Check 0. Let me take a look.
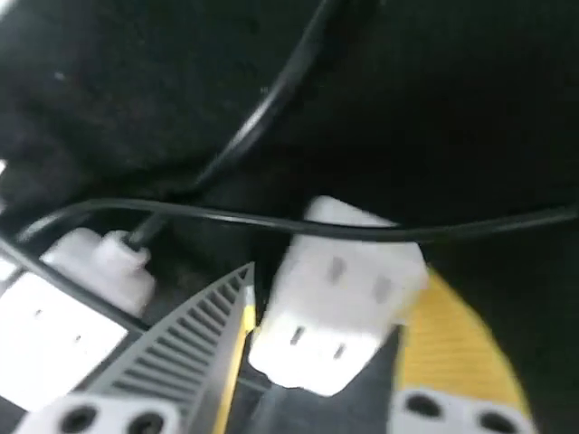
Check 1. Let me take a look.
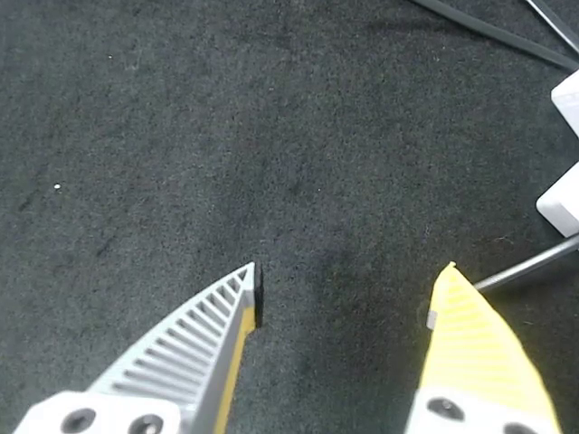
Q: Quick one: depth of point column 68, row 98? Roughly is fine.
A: About 18cm
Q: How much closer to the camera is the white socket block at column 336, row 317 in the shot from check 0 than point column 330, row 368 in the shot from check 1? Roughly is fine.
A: 5cm
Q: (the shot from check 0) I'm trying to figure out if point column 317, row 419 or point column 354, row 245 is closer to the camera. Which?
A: Point column 354, row 245
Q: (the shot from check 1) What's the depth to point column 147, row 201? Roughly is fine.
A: About 17cm
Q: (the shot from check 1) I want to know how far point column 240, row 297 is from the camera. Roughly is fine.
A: About 11cm
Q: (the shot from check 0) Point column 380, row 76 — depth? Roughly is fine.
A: About 10cm
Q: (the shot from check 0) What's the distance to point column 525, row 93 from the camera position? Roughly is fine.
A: About 10cm
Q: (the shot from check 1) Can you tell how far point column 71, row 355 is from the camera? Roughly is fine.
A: About 17cm
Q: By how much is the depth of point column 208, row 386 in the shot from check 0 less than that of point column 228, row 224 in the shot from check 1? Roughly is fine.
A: 9cm
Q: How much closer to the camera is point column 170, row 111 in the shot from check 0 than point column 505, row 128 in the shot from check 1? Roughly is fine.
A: 6cm
